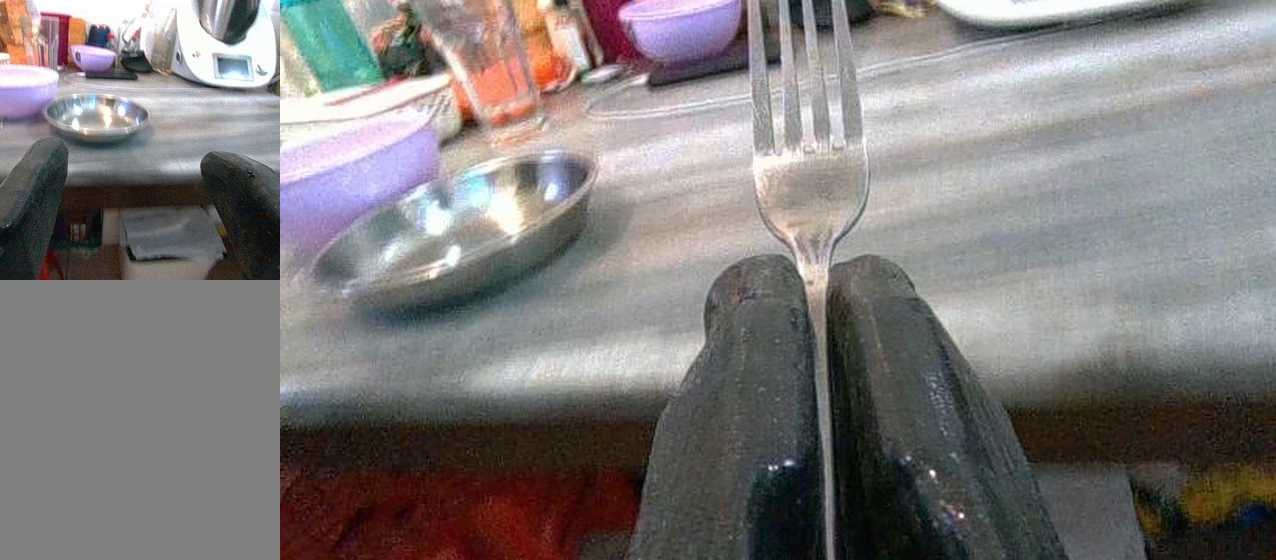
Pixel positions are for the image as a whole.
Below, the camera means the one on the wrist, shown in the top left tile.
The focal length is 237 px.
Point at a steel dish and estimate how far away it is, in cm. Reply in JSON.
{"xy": [96, 114], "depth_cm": 37.9}
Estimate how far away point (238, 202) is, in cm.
7.7
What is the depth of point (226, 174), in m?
0.09
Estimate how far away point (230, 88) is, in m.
0.67
